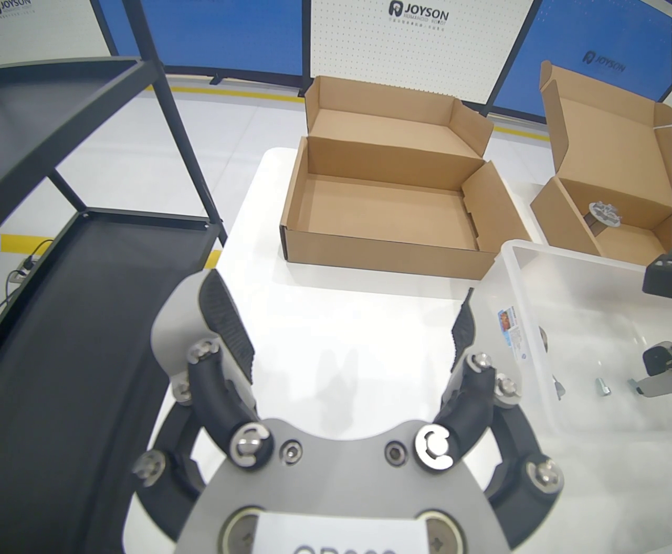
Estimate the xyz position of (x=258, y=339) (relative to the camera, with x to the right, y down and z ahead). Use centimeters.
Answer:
(-8.0, 6.8, 27.8)

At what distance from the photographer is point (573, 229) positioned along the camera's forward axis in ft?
1.183

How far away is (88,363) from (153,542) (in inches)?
14.15

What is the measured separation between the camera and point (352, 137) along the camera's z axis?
0.427 meters

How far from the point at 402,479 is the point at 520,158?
7.292ft

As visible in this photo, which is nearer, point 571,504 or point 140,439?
point 571,504

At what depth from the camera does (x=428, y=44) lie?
4.752 ft

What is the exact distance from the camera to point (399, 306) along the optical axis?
317 millimetres

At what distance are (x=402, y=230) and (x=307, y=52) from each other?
5.640ft

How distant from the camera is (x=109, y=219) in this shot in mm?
618

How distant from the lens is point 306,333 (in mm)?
287

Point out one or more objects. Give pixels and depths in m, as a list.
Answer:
- white pegboard [409, 47]: 1.463 m

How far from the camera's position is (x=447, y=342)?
29.7 centimetres

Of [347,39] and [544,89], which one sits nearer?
[544,89]

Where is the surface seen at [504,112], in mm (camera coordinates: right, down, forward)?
(1315, -1259, 1805)

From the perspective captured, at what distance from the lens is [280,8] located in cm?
137.0

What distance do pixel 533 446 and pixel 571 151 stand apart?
1.942 ft

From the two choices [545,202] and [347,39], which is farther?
[347,39]
